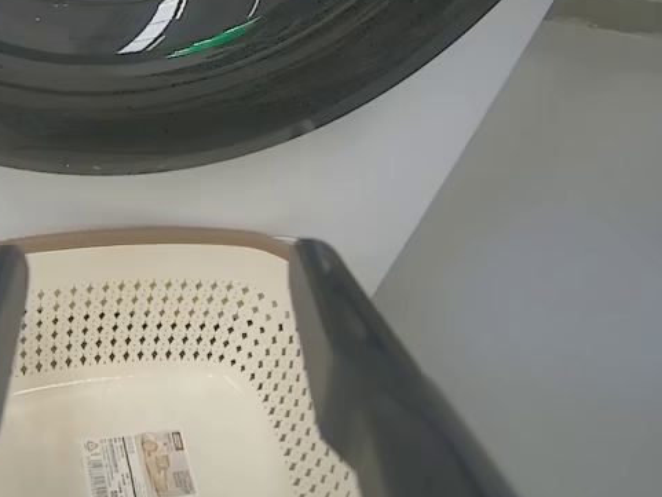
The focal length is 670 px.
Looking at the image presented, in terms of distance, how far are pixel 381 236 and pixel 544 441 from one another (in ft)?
0.855

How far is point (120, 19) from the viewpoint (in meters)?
0.343

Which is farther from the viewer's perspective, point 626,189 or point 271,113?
point 626,189

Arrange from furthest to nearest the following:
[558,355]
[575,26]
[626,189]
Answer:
[575,26], [626,189], [558,355]

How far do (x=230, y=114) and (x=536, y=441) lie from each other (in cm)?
45.6

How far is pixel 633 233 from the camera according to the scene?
972 millimetres

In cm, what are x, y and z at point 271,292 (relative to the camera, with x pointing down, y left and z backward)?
(3.6, 4.7, -54.0)

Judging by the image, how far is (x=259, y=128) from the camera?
0.378 m

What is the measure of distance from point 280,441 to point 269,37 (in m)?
0.335

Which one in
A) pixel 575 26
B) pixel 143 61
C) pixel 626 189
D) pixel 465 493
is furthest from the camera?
pixel 575 26

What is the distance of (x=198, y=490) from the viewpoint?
0.513m

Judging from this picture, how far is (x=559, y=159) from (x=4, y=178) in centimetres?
82.9

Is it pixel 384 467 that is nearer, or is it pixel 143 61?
pixel 384 467

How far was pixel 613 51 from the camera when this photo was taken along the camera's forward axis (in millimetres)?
1407

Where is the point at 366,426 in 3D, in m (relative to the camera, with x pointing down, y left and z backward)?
(0.019, -0.003, -0.076)

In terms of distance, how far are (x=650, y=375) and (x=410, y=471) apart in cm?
79.2

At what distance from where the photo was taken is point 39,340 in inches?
19.63

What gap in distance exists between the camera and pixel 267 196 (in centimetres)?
49.8

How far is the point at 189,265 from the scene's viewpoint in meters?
0.510

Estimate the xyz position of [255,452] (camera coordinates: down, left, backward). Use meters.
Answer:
(0.164, 0.061, -0.551)

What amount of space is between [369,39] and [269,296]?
246 mm

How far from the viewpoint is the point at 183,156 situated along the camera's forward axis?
38.2 centimetres
